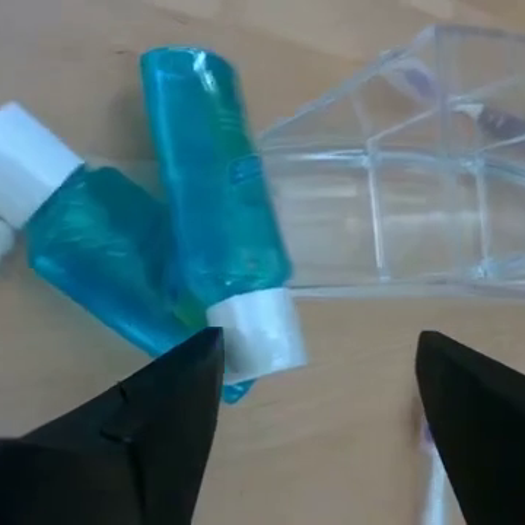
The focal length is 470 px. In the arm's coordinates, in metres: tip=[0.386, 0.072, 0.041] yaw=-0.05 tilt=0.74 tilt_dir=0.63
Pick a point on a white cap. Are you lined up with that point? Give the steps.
White cap: pixel (13, 162)
Spot straight below the gripper: (296, 347)
Offset right in the picture ~ -0.060 m
Offset up in the picture ~ 0.043 m
Picture right, in the arm's axes = (cos(yaw), sin(yaw)) = (cos(-0.05), sin(-0.05)) = (0.999, -0.050)
Picture up, in the arm's axes = (-sin(yaw), cos(yaw)) = (0.050, 0.999)
Move = offset right * picture right + offset up * picture up = -0.060 * (0.999, -0.050) + 0.043 * (0.050, 0.999) = (-0.058, 0.046) m
Goal = tip + move = (0.386, 0.072) + (-0.058, 0.046) = (0.328, 0.118) m
Length of the move = sqrt((-0.058)**2 + 0.046**2) = 0.074 m
Lined up (within 0.02 m)? 0.074 >= 0.02, so no
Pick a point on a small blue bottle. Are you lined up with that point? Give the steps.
Small blue bottle: pixel (94, 223)
Spot straight below the gripper: (296, 347)
Offset right in the picture ~ -0.043 m
Offset up in the picture ~ 0.030 m
Picture right, in the arm's axes = (cos(yaw), sin(yaw)) = (cos(-0.05), sin(-0.05)) = (0.999, -0.050)
Picture up, in the arm's axes = (-sin(yaw), cos(yaw)) = (0.050, 0.999)
Move = offset right * picture right + offset up * picture up = -0.043 * (0.999, -0.050) + 0.030 * (0.050, 0.999) = (-0.041, 0.032) m
Goal = tip + move = (0.386, 0.072) + (-0.041, 0.032) = (0.345, 0.104) m
Length of the move = sqrt((-0.041)**2 + 0.032**2) = 0.052 m
Lined up (within 0.02 m)? 0.052 >= 0.02, so no
